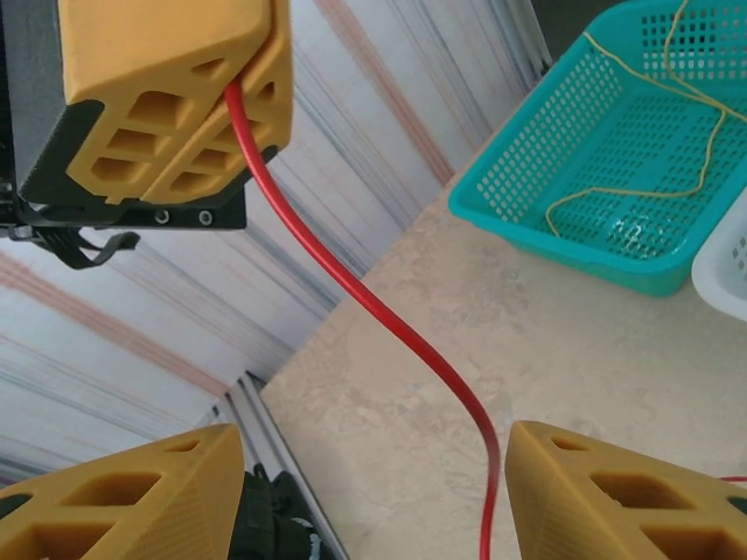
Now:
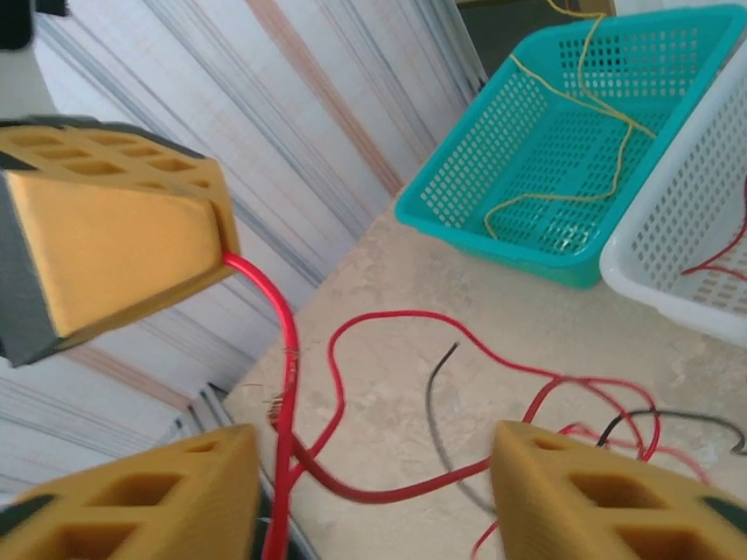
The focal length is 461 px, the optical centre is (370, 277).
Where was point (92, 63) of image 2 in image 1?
hidden
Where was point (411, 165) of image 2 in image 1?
[464, 153]
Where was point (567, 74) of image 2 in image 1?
[649, 53]
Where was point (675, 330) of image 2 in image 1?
out of view
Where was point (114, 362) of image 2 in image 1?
[155, 346]
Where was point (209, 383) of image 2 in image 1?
[247, 371]
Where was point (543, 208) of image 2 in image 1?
[613, 204]
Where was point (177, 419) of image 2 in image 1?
[215, 406]
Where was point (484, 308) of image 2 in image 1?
[543, 312]
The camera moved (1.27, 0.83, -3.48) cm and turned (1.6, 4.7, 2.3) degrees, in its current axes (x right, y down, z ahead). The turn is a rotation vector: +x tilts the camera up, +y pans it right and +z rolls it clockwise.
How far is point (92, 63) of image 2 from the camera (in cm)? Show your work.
Same point in image 1: hidden, so can't triangulate
Depth ~ 54.0 cm
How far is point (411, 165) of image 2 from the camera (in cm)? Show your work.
Same point in image 1: (464, 153)
Lens distortion: small
With the camera's turn undone = (464, 153) rotated by (-1.6, -4.7, -2.3) degrees = (420, 165)
Shift in x = 420 - 411 = 9 px, too small to triangulate
Depth ~ 86.7 cm
